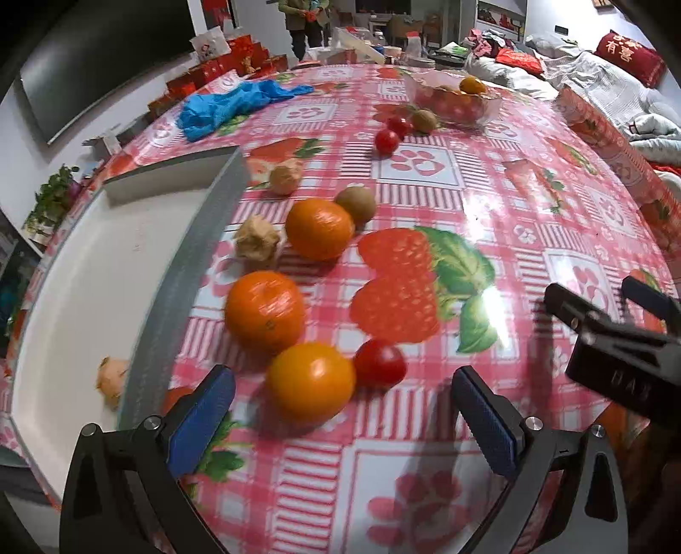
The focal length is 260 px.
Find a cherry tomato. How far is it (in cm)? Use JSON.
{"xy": [379, 362], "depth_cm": 10.4}
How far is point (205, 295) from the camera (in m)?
0.146
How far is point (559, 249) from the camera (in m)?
0.146
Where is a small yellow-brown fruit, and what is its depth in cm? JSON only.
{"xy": [358, 200], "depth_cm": 14.8}
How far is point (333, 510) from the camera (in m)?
0.086
